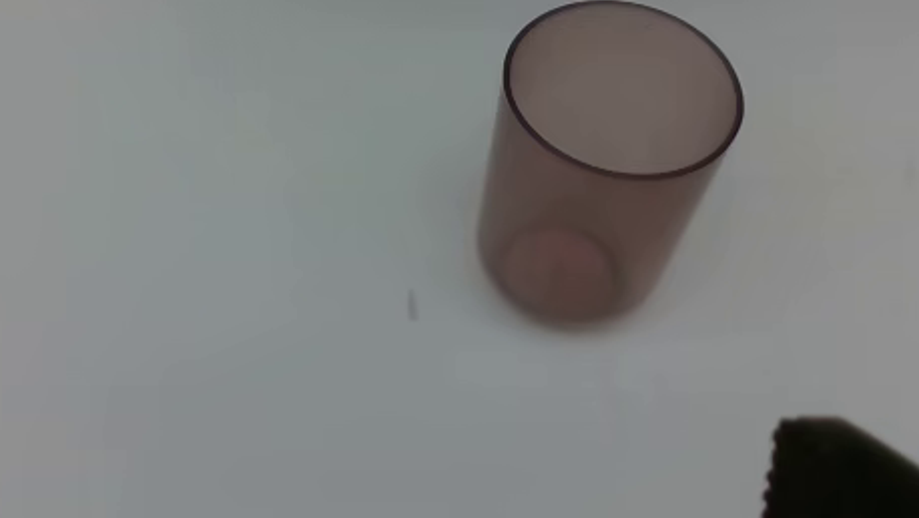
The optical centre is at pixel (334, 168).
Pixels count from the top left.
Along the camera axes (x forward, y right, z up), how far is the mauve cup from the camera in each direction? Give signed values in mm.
(393, 92, 17)
